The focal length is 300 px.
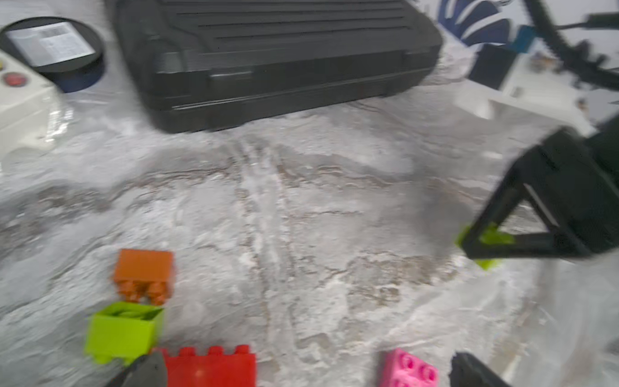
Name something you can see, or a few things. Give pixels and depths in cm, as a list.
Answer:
- small lime brick [124,331]: 16.6 cm
- orange brick [142,273]: 18.6 cm
- red long brick [209,376]: 16.6 cm
- pink brick [409,385]: 20.3 cm

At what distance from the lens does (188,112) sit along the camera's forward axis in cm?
26.1

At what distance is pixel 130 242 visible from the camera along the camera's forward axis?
224 millimetres

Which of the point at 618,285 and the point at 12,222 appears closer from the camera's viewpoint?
the point at 12,222

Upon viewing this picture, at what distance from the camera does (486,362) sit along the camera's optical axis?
0.24 metres

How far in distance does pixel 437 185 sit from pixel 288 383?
0.25 meters

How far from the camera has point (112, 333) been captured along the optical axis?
6.48 inches

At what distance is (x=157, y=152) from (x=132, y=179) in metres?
0.03

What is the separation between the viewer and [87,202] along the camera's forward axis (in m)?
0.23

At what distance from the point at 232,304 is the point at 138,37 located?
0.20 metres

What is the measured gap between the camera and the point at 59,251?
20.8 centimetres

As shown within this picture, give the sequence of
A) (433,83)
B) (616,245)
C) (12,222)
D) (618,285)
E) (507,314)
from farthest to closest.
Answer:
(433,83)
(618,285)
(507,314)
(12,222)
(616,245)

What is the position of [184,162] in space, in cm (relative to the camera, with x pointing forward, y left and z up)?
(27.4, 11.3, 2.6)

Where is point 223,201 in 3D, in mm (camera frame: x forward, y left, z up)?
(263, 75, -7)

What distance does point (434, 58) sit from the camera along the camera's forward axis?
39.5 centimetres

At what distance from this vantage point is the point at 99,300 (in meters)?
0.20

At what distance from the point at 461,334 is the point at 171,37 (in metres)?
0.33

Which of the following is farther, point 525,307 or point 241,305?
point 525,307
